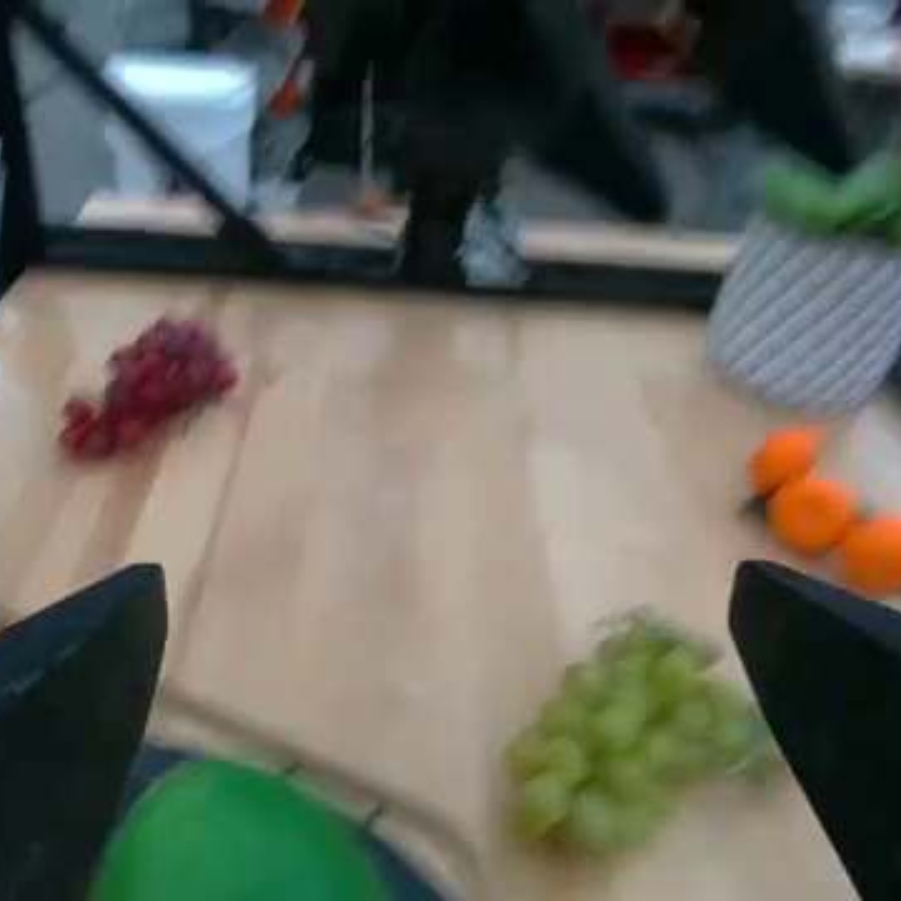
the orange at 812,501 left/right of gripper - Right.
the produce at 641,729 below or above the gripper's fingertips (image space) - Below.
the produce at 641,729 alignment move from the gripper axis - Right 100 mm and down 164 mm.
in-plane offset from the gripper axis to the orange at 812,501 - Right 241 mm and down 131 mm.
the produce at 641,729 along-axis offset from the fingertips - 172 mm.
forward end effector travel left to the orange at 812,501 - 325 mm.
